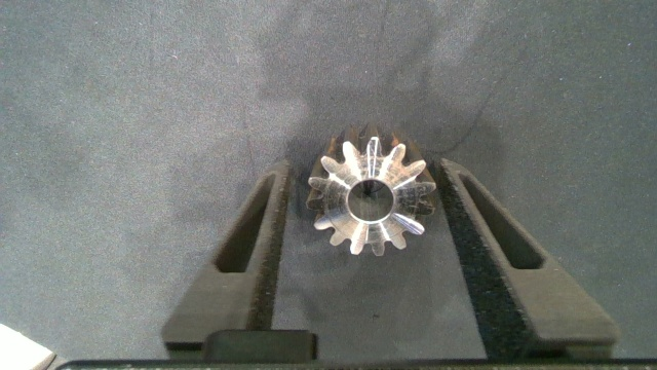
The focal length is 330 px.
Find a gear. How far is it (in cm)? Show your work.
Position in the image: (368, 199)
Opposite edges: (333, 157), (405, 230)
Apparent size = √((405 − 333)² + (230 − 157)²) = 103 px
True size ≈ 3.3 cm
Distance from the camera = focal length × true size / apparent size = 330 × 3.3 / 103 = 10.6 cm
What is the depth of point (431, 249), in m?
0.140
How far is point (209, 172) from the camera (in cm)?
13.4
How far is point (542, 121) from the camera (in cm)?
11.8
